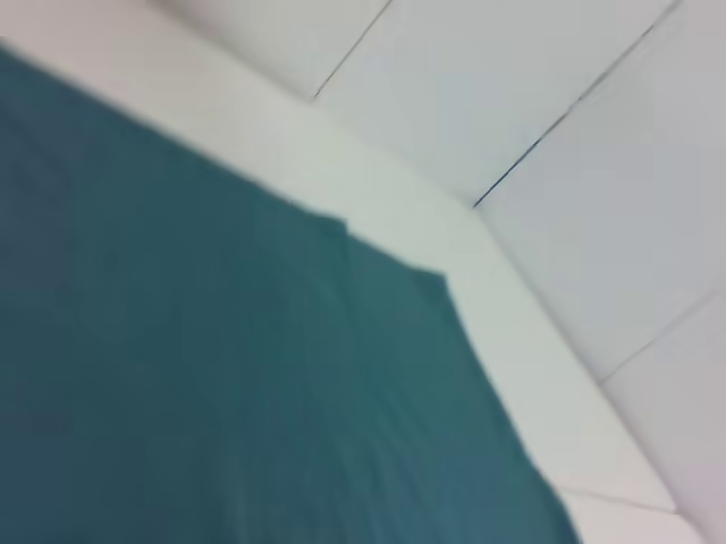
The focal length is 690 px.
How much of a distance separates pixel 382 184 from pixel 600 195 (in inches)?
13.58

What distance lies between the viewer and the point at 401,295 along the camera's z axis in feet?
2.23

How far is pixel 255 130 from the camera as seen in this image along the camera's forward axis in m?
0.73

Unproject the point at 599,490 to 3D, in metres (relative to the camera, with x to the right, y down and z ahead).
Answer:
(0.240, 0.211, 0.687)

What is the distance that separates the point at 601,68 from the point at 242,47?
0.56 m

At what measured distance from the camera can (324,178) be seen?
0.78 metres

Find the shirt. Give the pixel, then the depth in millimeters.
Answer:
(226,397), 396 millimeters

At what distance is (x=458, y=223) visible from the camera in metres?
1.05

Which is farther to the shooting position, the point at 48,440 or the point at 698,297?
the point at 698,297

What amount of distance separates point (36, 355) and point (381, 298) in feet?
1.19

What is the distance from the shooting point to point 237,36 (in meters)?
0.83

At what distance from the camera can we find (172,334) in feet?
1.32

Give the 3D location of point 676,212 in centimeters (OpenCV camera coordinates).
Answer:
(43.4, -8.7, 94.3)

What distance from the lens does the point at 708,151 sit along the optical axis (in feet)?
3.07

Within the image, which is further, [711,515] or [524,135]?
[524,135]

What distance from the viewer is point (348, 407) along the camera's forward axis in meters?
0.47

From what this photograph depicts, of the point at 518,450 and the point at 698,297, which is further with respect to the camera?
the point at 698,297

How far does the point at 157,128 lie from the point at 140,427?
30.7 cm
